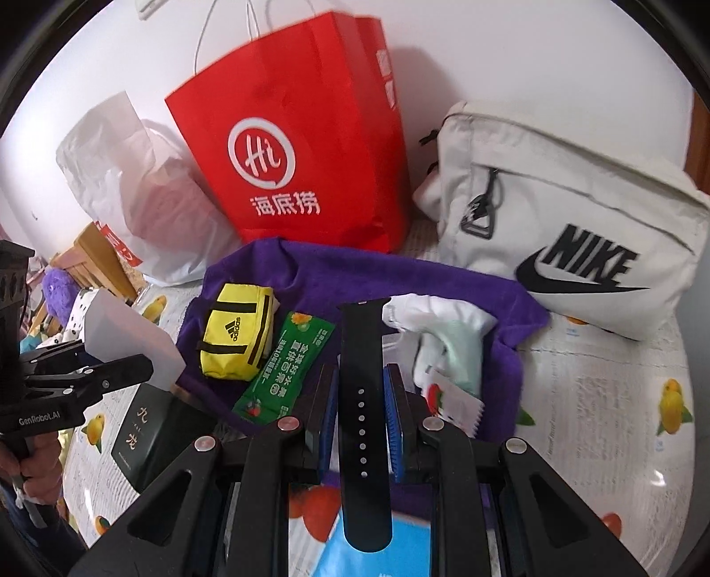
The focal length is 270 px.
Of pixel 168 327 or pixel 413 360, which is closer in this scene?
pixel 413 360

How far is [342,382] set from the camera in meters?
0.12

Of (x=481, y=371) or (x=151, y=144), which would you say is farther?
(x=151, y=144)

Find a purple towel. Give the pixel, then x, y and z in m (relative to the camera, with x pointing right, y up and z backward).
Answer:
[311, 271], at (-0.060, 0.037, -0.326)

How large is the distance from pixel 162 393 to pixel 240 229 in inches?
9.65

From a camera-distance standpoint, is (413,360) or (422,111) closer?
(413,360)

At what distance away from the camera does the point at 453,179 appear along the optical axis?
0.764 ft

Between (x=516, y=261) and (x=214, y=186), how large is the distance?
13.91 inches

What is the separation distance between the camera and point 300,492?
0.599 feet

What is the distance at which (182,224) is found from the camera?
1.019 ft

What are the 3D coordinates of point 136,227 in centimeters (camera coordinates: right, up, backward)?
(-29.4, 9.7, -25.9)

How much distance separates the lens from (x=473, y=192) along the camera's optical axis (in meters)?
0.22

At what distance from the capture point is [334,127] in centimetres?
19.4

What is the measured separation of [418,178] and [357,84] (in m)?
0.18

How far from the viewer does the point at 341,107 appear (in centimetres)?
17.8

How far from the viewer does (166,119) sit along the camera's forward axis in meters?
0.31

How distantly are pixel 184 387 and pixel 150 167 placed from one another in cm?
29.1

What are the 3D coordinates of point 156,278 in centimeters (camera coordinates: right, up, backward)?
(-32.5, 3.8, -34.6)

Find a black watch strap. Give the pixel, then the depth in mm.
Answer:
(362, 400), 110 mm

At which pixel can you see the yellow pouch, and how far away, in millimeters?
[235, 342], 257 millimeters
